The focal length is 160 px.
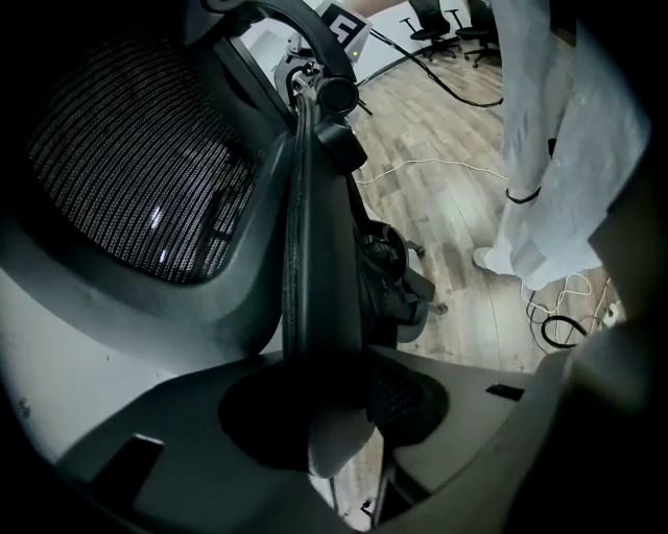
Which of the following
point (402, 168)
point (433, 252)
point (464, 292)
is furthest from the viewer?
point (402, 168)

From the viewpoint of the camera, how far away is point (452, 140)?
2.767 ft

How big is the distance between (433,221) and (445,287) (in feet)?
1.390

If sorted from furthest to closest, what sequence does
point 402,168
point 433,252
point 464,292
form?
point 402,168, point 433,252, point 464,292

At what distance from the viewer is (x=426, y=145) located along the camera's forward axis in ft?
3.232

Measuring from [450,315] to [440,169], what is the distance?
0.995m

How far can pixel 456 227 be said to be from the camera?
0.792 m

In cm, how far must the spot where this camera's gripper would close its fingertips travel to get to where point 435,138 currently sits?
161.5

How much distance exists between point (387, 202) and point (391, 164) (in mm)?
401

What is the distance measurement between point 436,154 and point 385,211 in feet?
2.030

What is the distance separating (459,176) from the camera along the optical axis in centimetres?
80.0

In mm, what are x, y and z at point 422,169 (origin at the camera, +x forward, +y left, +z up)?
(988, -674, 741)

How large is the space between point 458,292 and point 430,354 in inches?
15.18

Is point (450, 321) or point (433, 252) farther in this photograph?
point (433, 252)

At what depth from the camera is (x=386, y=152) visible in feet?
4.041

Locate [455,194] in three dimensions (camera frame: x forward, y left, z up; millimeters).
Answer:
(813, -791, 469)

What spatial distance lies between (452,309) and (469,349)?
0.243m

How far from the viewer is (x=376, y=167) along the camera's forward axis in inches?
50.31

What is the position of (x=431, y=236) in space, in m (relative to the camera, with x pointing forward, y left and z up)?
(0.889, -0.620, 0.193)

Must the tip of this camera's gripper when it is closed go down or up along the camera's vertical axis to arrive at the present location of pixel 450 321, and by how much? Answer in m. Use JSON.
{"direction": "down", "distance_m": 0.253}

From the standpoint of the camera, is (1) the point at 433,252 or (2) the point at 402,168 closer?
(1) the point at 433,252

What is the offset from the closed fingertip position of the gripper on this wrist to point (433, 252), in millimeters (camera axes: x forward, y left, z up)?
(755, -606, 138)

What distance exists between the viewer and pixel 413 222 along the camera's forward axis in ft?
3.213

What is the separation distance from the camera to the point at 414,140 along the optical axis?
1.060 meters

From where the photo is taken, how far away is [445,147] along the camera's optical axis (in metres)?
0.880

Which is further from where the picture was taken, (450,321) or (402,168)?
(402,168)
